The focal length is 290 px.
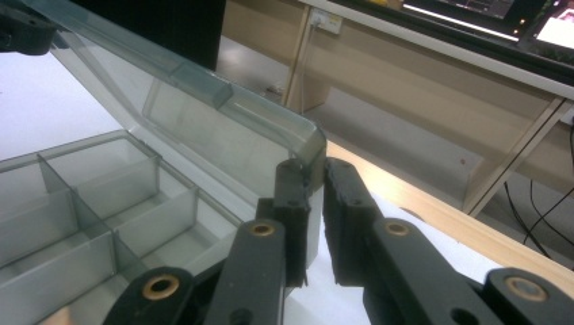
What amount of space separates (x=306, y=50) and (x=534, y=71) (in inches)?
41.75

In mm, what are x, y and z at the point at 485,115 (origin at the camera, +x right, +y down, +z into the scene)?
(914, -220, 1338)

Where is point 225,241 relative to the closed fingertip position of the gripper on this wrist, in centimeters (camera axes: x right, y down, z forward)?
(-4.7, 4.1, 7.3)

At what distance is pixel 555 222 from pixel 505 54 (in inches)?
44.22

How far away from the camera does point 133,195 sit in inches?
9.29

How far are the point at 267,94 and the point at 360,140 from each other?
2.515ft

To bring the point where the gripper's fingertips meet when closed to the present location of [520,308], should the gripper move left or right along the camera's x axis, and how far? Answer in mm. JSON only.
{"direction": "right", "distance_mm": 31}

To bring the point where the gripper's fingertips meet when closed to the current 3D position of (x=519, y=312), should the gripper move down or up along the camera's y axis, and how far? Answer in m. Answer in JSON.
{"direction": "down", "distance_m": 0.017}

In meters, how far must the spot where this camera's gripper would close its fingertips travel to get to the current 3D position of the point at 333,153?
0.327

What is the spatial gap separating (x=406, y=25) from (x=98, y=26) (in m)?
1.367

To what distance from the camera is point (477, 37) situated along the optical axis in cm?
114.0

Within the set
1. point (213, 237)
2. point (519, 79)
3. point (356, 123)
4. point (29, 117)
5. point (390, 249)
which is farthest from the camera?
point (356, 123)

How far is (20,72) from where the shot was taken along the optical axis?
367 mm

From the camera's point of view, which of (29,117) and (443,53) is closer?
(29,117)

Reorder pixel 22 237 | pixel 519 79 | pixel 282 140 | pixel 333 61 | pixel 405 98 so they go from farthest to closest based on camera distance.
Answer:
1. pixel 333 61
2. pixel 405 98
3. pixel 519 79
4. pixel 22 237
5. pixel 282 140

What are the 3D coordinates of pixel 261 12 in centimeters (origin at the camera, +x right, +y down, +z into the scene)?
(-14.4, -90.4, 175.5)

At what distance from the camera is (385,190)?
0.388 metres

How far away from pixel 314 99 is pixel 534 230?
150.2 cm

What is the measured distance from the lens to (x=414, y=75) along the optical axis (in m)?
1.437

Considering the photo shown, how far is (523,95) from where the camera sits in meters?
1.226

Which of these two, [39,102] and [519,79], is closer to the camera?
[39,102]

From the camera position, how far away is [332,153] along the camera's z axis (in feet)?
1.415

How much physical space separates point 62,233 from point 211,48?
1344 mm

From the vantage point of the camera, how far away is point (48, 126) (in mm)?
299

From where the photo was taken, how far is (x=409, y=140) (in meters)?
2.158

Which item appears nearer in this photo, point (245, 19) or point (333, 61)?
point (333, 61)

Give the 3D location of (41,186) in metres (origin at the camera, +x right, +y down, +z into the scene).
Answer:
(-0.183, 0.017, 0.218)
